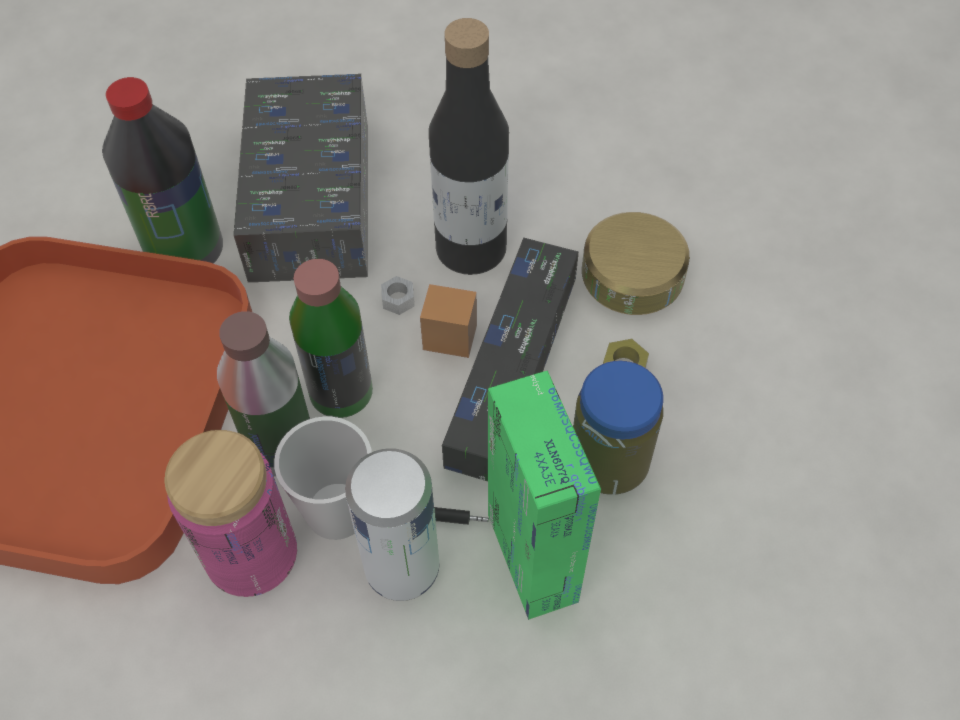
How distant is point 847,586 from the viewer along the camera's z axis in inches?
31.00

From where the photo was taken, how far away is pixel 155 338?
89.8 cm

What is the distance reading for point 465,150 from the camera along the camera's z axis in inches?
31.95

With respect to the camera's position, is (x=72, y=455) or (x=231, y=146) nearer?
(x=72, y=455)

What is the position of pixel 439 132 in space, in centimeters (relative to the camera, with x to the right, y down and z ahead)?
(-2.9, -16.5, 81.4)

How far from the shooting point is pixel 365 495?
68.0cm

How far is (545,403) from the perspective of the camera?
657mm

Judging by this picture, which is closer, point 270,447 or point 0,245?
point 270,447

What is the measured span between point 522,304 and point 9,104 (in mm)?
535

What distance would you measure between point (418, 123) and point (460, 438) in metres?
0.351

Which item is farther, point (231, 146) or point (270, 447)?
point (231, 146)

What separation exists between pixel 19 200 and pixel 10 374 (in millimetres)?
183

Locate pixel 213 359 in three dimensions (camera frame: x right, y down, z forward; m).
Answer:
(-0.210, 0.000, 0.887)

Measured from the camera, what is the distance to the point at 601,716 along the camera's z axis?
741mm

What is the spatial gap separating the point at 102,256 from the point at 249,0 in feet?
1.136

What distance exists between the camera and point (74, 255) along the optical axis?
36.36 inches

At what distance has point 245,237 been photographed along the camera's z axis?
0.880 meters
